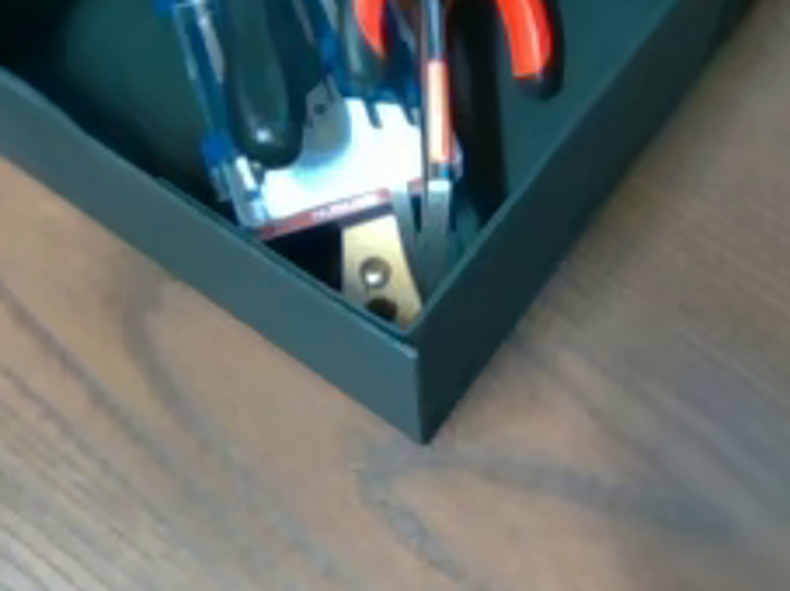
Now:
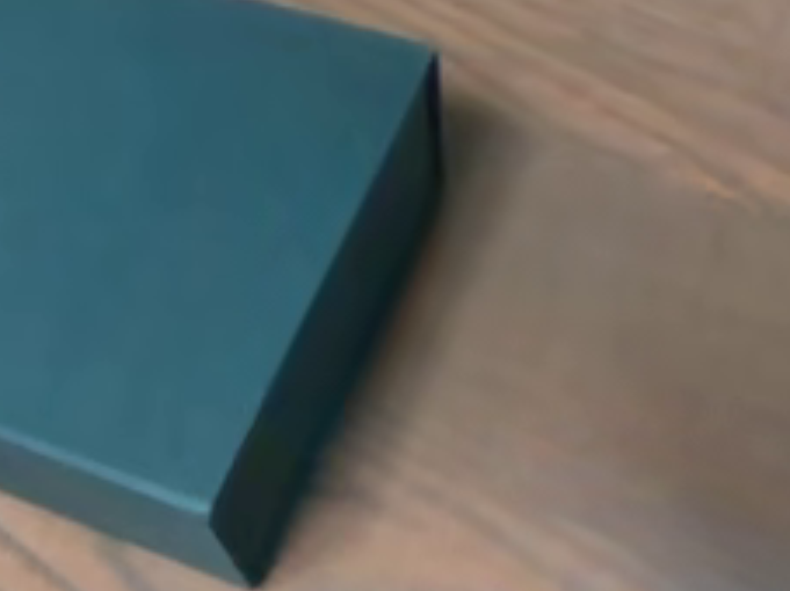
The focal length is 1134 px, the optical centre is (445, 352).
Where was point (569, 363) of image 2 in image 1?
[679, 211]
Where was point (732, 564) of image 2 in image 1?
out of view
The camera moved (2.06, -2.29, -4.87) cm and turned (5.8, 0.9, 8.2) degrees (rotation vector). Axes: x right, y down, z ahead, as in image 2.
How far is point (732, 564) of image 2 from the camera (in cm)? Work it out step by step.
Same point in image 1: out of view, so can't triangulate
Depth ~ 38.9 cm
